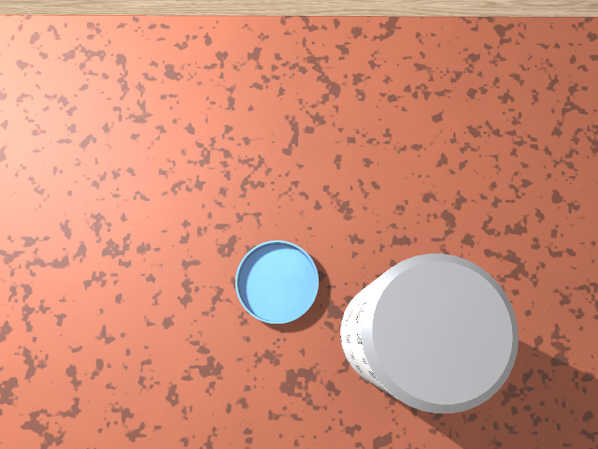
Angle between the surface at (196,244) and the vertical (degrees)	90
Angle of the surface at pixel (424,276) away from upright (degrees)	90
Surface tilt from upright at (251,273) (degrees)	90
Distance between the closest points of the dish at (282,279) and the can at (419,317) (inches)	0.8
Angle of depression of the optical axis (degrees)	78
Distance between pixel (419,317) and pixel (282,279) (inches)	5.4
